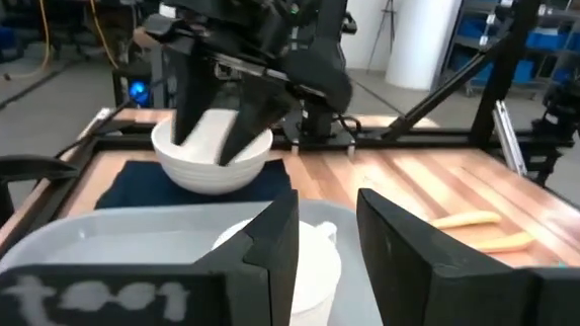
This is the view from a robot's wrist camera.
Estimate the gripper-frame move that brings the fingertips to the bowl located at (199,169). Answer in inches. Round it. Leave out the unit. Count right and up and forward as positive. [-5, -4, 9]
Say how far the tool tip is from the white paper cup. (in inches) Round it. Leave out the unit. 4
